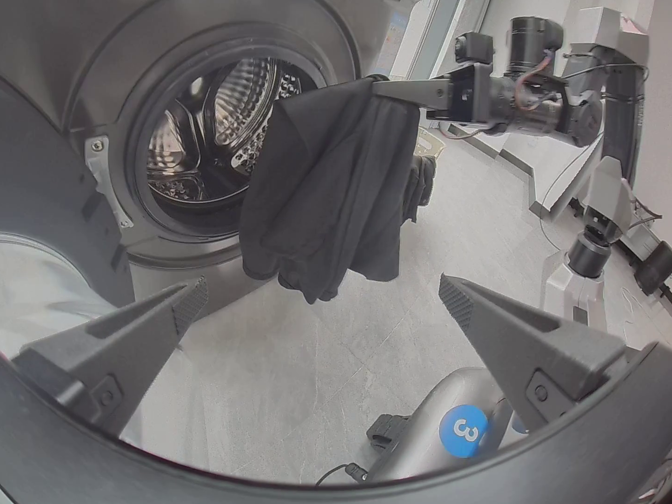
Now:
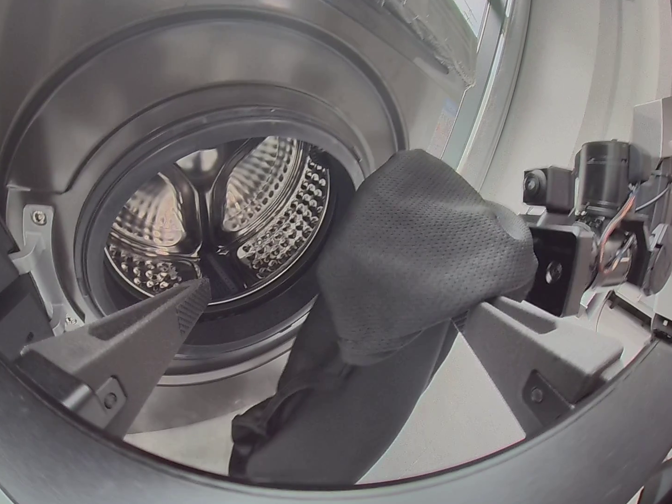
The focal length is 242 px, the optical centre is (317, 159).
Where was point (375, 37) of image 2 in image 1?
out of view
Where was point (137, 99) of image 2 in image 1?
[156, 50]
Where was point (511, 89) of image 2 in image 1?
out of view
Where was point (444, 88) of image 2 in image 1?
[391, 6]
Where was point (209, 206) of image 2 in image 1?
[201, 126]
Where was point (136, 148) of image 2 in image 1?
[160, 83]
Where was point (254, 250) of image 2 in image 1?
[246, 157]
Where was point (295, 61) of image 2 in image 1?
[261, 2]
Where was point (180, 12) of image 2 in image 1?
out of view
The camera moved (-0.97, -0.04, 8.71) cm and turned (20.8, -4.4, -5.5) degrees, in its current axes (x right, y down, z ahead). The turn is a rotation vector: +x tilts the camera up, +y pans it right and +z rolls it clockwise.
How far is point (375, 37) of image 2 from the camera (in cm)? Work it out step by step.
Same point in image 1: out of view, so can't triangulate
Depth by eye ≈ 20.2 cm
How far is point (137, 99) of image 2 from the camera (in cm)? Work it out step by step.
Same point in image 1: (156, 50)
Lens distortion: too large to triangulate
Depth by eye ≈ 12.6 cm
